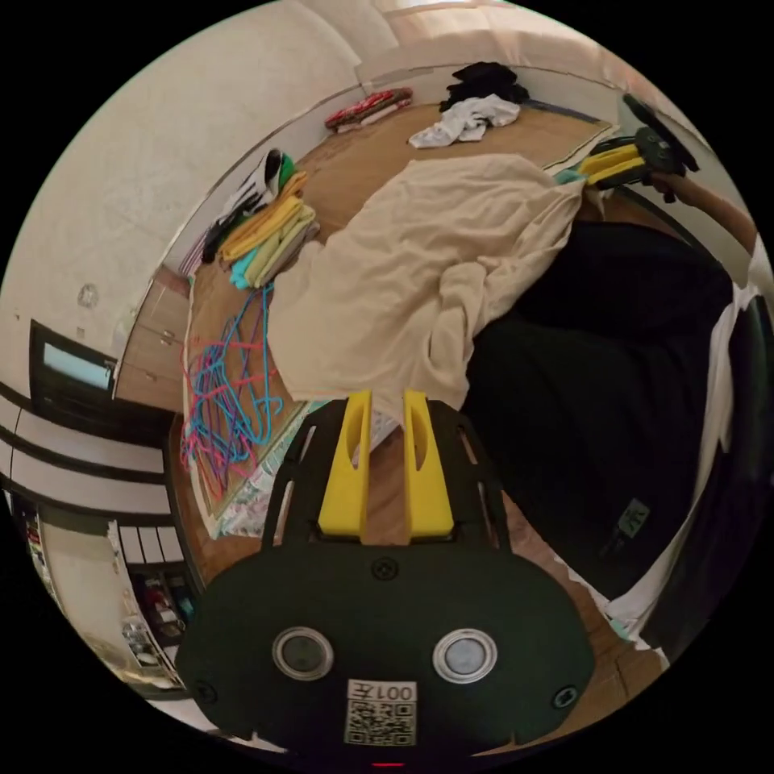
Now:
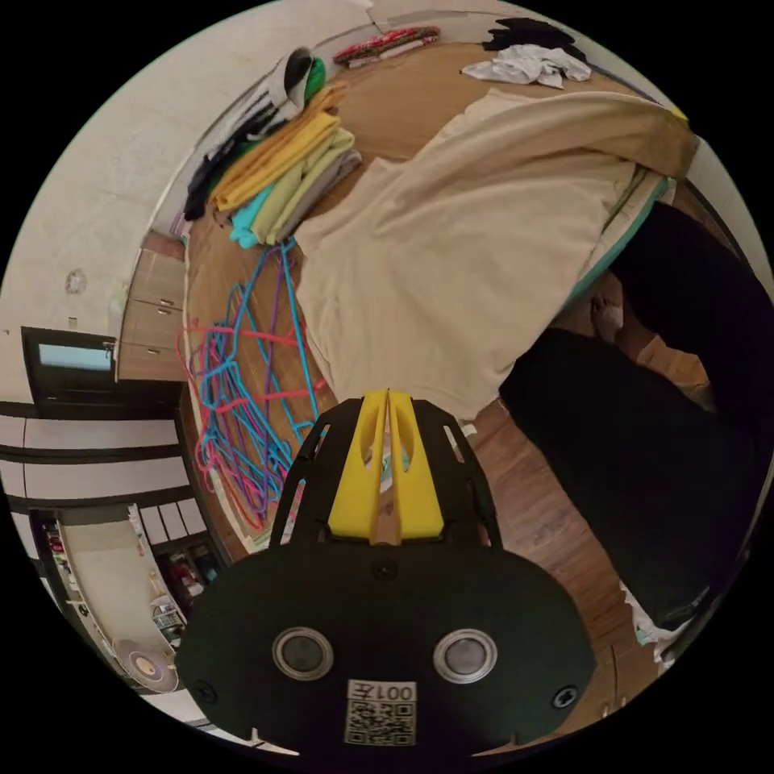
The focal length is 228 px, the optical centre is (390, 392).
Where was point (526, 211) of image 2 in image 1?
[390, 251]
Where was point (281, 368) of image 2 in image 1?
[253, 367]
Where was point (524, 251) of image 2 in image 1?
[382, 274]
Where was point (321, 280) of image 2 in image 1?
[281, 308]
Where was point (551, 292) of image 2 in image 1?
[392, 292]
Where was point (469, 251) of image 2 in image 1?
[354, 281]
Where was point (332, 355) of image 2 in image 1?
[281, 350]
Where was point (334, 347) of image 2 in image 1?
[282, 345]
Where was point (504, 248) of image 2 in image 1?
[371, 275]
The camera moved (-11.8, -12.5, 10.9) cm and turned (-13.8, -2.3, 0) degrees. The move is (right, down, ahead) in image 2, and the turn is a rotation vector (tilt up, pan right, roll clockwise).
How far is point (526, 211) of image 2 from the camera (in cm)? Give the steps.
In image 1: (390, 251)
Lens distortion: too large to triangulate
Depth by eye ~ 15.2 cm
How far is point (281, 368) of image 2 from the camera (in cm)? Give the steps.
In image 1: (253, 367)
Lens distortion: too large to triangulate
Depth by eye ~ 32.4 cm
